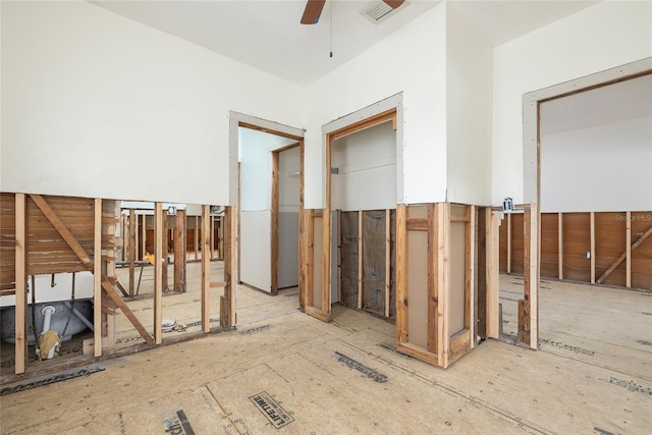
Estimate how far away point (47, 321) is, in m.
2.539
